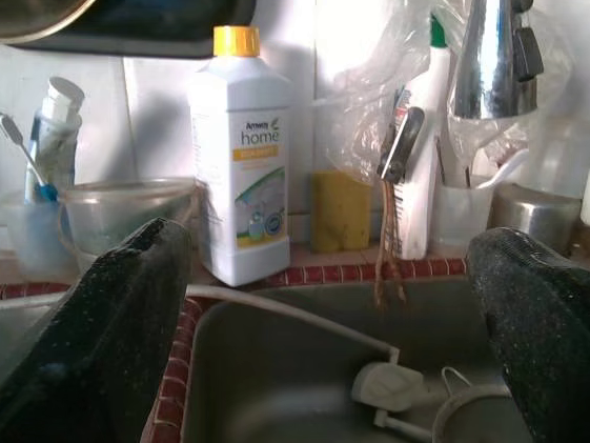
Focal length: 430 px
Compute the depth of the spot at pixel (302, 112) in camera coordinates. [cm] 45.2 cm.
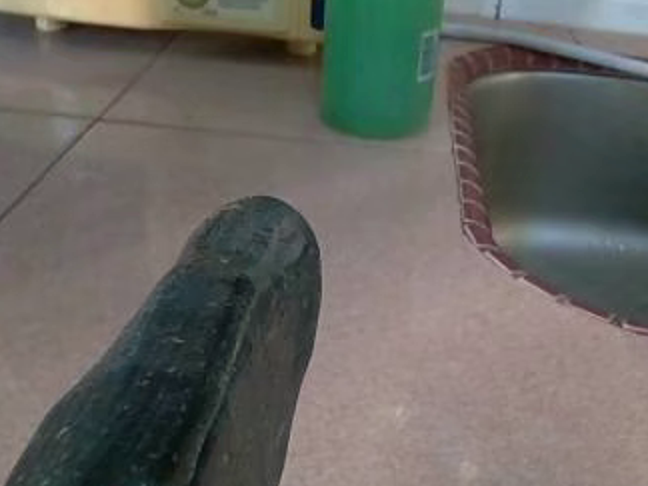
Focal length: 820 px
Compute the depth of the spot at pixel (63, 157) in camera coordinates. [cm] 38.1 cm.
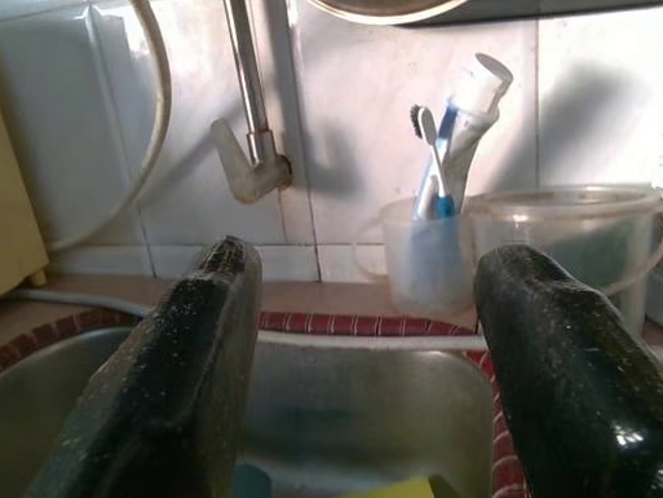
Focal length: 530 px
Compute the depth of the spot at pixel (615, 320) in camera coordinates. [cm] 6.9 cm.
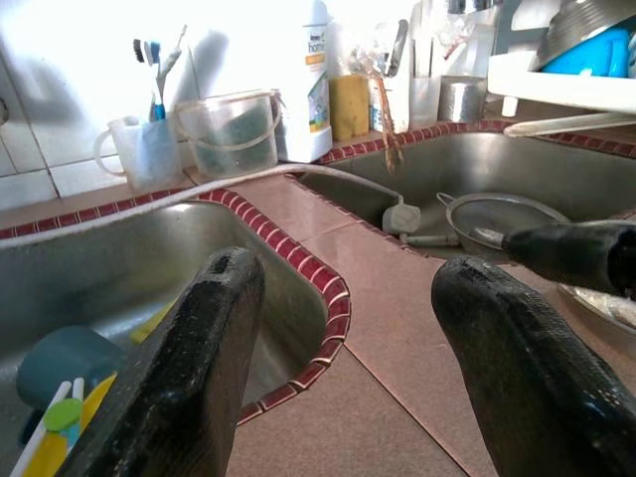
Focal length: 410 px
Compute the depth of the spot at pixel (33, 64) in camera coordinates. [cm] 42.2 cm.
